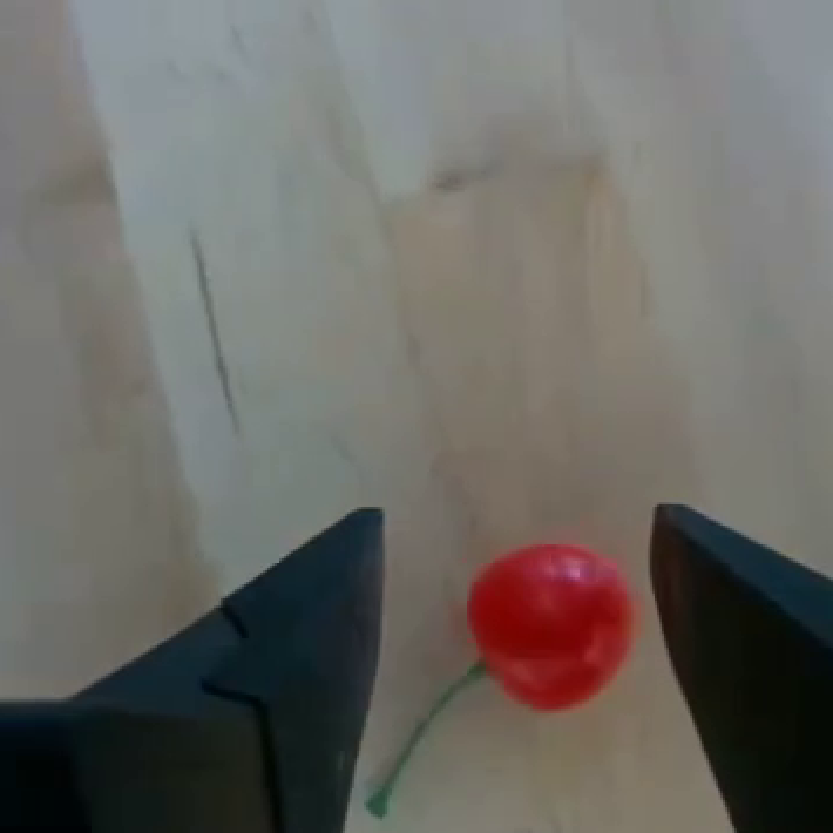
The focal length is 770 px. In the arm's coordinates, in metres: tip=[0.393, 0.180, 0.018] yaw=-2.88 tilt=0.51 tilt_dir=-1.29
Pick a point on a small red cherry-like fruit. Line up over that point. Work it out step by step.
Small red cherry-like fruit: pixel (547, 606)
Where the gripper would land: (530, 546)
Offset right in the image: about 0.003 m
Offset up in the image: about -0.009 m
Image right, in the arm's axes = (cos(yaw), sin(yaw)) = (cos(-2.88), sin(-2.88)) = (-0.966, -0.259)
Image up, in the arm's axes = (-sin(yaw), cos(yaw)) = (0.259, -0.966)
Move = offset right * image right + offset up * image up = 0.003 * (-0.966, -0.259) + (-0.009) * (0.259, -0.966) = (-0.005, 0.008) m
Target = tip + move = (0.393, 0.180) + (-0.005, 0.008) = (0.388, 0.188) m
Distance to move = sqrt((-0.005)^2 + 0.008^2) = 0.009 m
Lined up before the move (within 0.02 m)? 0.009 < 0.02, so yes
